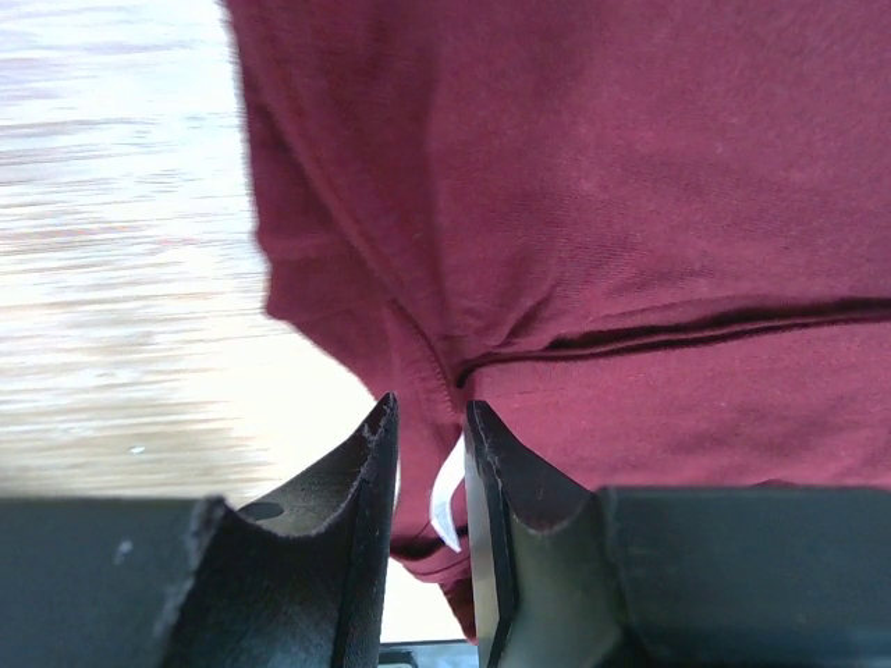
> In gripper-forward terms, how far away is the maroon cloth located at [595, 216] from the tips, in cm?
1.0 centimetres ahead.
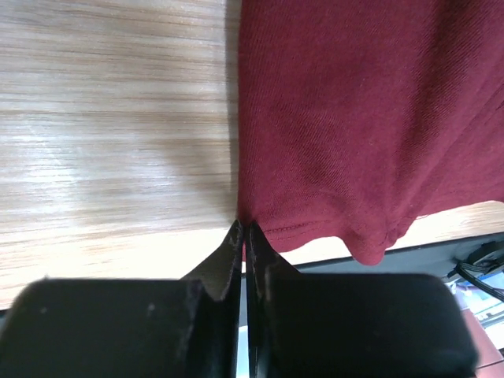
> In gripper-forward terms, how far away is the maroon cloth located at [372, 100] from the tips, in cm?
1.0 centimetres ahead.
